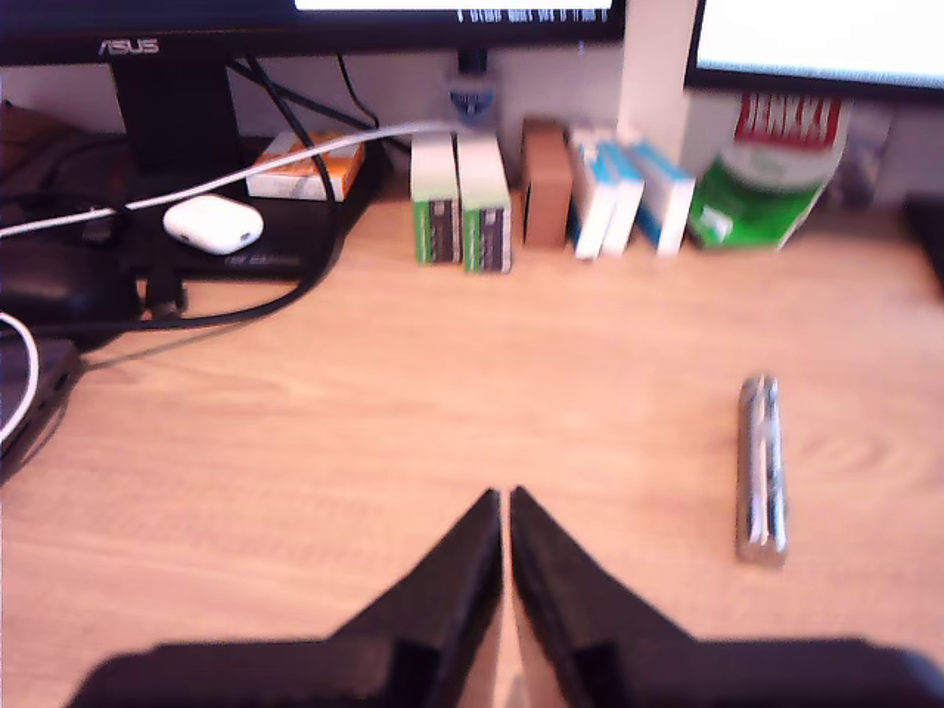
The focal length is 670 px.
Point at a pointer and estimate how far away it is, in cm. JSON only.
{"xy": [761, 471], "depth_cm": 27.5}
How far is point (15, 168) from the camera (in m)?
0.548
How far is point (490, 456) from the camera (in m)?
0.303
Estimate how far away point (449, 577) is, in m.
0.095
